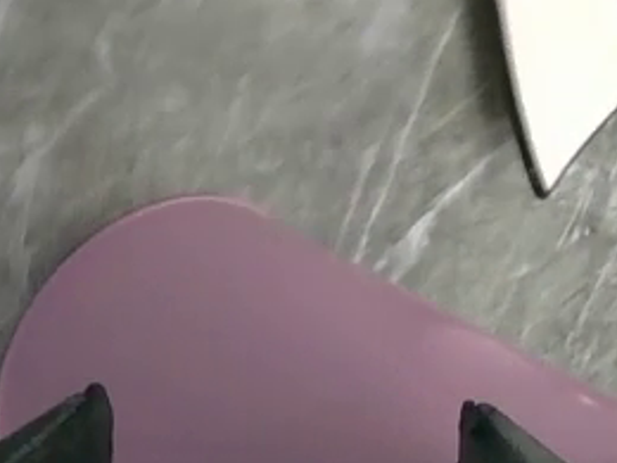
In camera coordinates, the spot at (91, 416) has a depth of 133 mm.
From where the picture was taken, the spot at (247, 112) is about 253 mm away.
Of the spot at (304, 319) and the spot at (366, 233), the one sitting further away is the spot at (366, 233).
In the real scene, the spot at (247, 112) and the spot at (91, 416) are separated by 135 mm, point to point.
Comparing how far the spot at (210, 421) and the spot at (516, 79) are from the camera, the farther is the spot at (516, 79).
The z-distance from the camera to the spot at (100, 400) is 141 mm.
